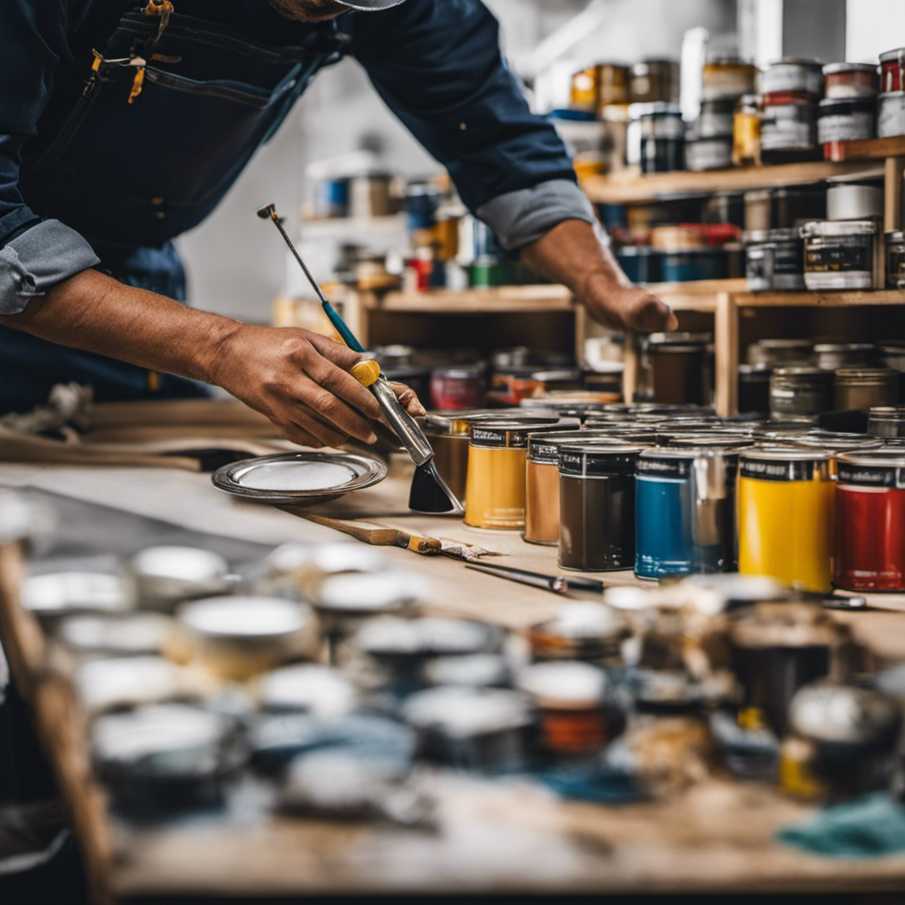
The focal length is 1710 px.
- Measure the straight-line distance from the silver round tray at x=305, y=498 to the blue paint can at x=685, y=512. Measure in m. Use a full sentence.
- Going straight from the silver round tray at x=305, y=498 to the blue paint can at x=685, y=512 covers 0.41 m.
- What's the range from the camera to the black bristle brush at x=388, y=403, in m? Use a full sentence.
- From where the picture was taken, the black bristle brush at x=388, y=403 is about 1.54 m away.
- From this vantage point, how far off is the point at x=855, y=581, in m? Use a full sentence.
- Looking through the camera, the point at x=855, y=581 is about 1.32 m away.
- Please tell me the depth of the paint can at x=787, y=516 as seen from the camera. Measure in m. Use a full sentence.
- Relative to the camera, the paint can at x=787, y=516 sits at a depth of 1.29 m.
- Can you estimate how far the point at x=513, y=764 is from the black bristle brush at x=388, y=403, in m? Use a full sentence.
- The distance of the black bristle brush at x=388, y=403 from the point at x=513, y=764 is about 0.60 m.
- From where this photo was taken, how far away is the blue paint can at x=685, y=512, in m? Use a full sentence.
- The z-distance from the camera to the blue paint can at x=685, y=512 is 1.32 m.
